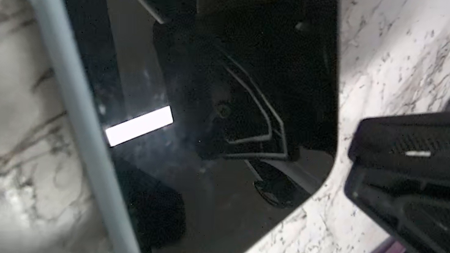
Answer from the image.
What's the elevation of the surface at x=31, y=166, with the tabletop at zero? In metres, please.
0.000 m
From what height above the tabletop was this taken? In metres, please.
0.070 m
